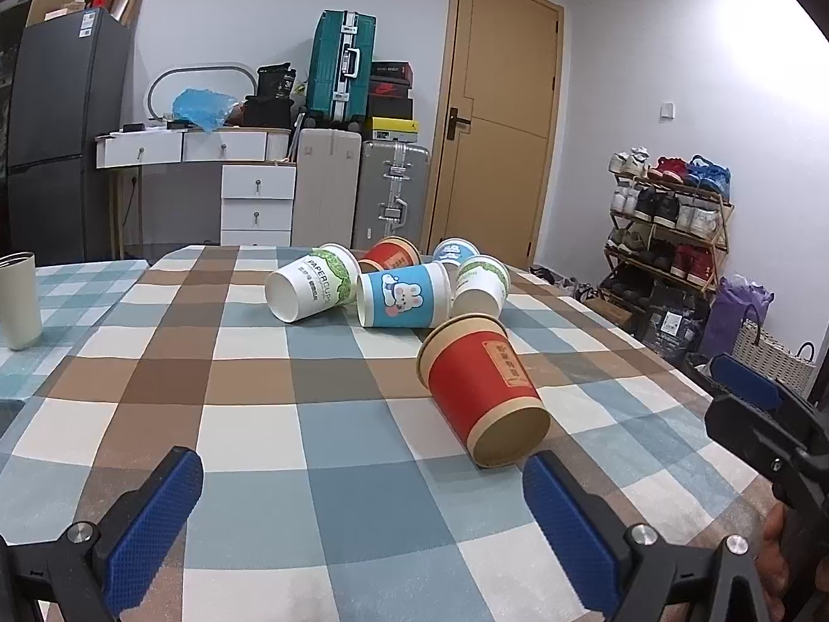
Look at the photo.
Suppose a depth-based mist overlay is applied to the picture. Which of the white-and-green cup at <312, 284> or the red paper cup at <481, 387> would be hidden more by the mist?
The white-and-green cup
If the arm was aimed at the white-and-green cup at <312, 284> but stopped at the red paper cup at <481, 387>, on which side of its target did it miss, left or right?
Right
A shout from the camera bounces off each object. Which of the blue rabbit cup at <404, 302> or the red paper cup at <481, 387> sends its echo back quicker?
The red paper cup
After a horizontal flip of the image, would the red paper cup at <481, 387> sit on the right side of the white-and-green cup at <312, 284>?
No
